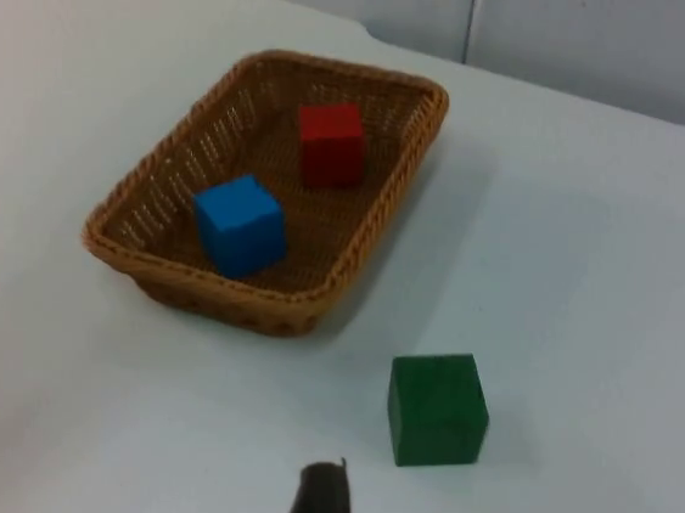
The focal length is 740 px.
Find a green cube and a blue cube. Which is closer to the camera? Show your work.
Green cube: at (438, 410), depth ≈ 41.8 cm
Blue cube: at (237, 224), depth ≈ 51.9 cm
Comparison: 41.8 < 51.9
Answer: green cube
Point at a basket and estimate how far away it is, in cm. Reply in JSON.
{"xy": [224, 305], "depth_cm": 50.1}
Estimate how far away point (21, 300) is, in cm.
56.0
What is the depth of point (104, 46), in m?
0.83
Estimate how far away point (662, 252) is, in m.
0.57
